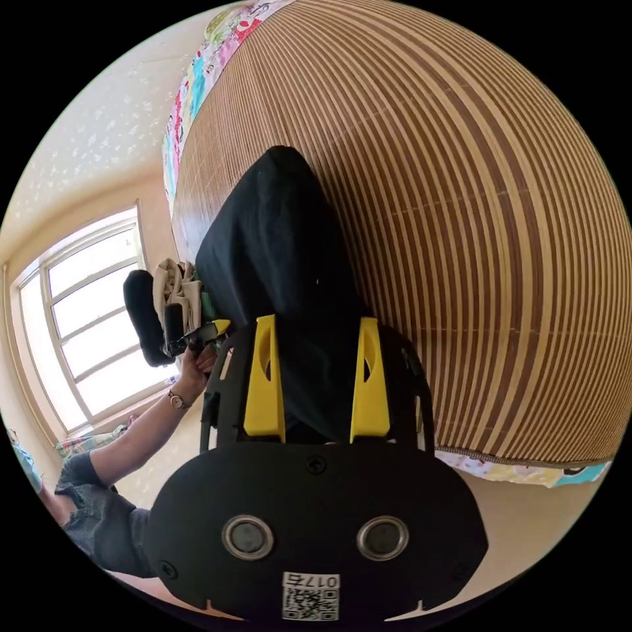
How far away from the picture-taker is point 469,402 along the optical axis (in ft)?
0.424

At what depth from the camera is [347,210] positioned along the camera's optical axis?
0.154 m

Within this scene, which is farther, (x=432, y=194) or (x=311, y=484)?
(x=432, y=194)

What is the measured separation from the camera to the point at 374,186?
0.410 feet

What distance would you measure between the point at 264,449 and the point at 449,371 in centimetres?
16.0

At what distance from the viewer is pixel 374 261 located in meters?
0.156

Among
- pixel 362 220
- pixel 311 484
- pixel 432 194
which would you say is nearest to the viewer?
pixel 311 484

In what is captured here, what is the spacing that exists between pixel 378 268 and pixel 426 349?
0.083 meters

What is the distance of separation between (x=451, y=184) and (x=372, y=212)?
0.069 m

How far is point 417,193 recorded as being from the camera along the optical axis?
10.5cm

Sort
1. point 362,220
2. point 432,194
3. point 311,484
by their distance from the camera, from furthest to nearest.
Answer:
1. point 362,220
2. point 432,194
3. point 311,484

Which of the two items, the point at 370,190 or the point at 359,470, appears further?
the point at 370,190

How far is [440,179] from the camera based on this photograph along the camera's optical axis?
0.088 meters

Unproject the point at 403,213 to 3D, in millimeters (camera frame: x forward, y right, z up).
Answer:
(119, 66, 84)

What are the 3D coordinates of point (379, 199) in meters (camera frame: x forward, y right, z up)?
(0.128, 0.051, 0.101)

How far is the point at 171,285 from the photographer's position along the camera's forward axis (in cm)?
54.9

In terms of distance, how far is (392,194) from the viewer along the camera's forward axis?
11.9cm

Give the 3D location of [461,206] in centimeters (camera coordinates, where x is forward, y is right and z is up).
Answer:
(8.7, 9.8, 7.9)

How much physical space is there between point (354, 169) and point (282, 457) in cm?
19.8

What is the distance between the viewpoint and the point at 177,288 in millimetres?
566

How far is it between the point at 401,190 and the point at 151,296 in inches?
30.77
